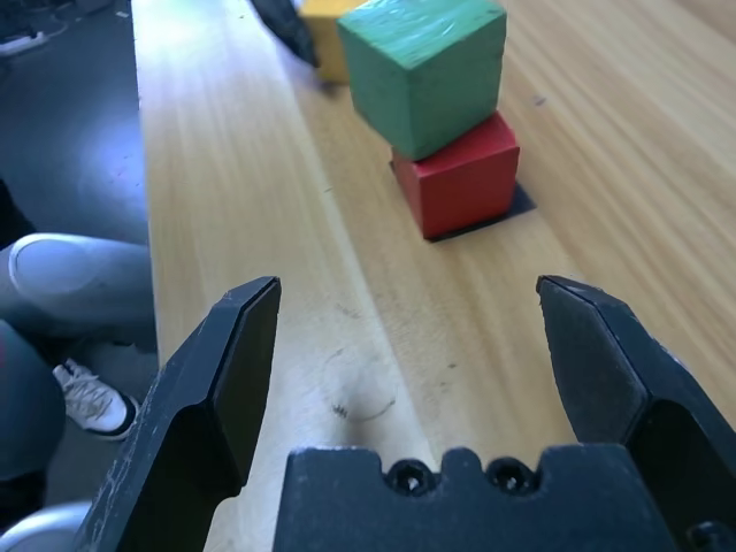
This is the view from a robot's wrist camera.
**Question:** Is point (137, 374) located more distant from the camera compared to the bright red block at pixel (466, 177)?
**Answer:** yes

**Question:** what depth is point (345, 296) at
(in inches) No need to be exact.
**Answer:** around 7 in

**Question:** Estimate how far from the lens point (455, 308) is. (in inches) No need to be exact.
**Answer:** around 7 in

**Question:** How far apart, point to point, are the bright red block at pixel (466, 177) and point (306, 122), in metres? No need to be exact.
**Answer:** around 0.12 m

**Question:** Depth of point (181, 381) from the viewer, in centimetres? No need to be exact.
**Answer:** around 8 cm

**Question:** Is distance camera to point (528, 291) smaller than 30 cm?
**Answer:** yes

